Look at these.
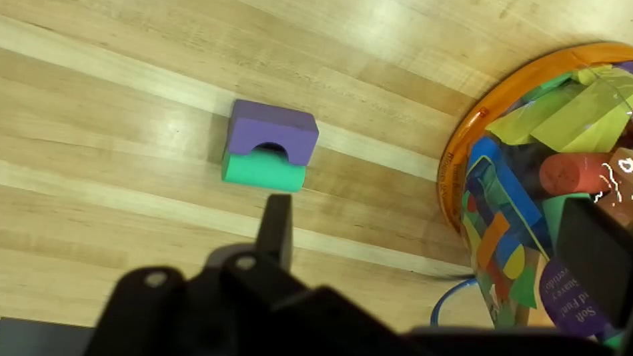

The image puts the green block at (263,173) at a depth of 45.2 centimetres.
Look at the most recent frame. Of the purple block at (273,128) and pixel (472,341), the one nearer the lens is pixel (472,341).
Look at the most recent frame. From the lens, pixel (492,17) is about 44.5 centimetres away.
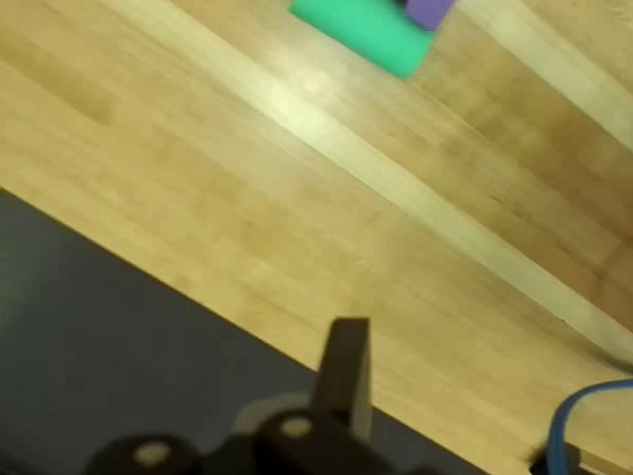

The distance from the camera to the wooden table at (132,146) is 54.3 centimetres.
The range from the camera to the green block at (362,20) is 41.8 centimetres.
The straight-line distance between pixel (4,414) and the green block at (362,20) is 230.7 centimetres.
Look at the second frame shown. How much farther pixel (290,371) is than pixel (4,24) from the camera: 160.8 centimetres.
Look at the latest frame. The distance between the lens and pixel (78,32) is 50.2 centimetres.
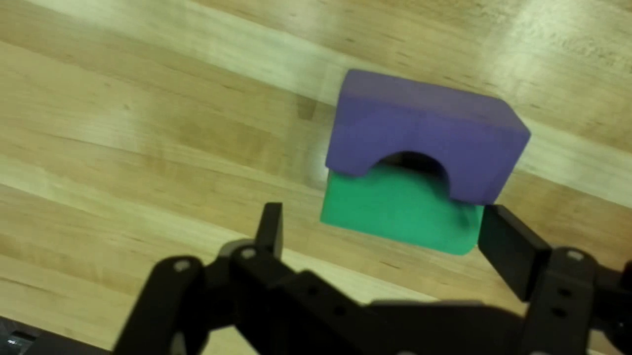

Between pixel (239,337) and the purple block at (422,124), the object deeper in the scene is pixel (239,337).
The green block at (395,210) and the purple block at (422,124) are 4.4 centimetres apart.
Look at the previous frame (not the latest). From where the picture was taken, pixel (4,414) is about 243.9 centimetres away.
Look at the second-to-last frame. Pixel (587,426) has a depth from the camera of 62.6 centimetres.
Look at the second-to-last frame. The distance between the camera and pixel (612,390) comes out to 59.5 centimetres.
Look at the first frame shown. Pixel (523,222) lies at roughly 41.7 centimetres from the camera.
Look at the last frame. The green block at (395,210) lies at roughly 16.6 centimetres from the camera.
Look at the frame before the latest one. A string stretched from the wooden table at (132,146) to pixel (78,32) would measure 7.8 centimetres.
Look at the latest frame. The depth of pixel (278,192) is 21.8 centimetres.
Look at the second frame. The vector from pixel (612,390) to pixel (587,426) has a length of 4.9 centimetres.
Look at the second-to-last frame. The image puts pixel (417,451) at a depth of 219.0 centimetres.
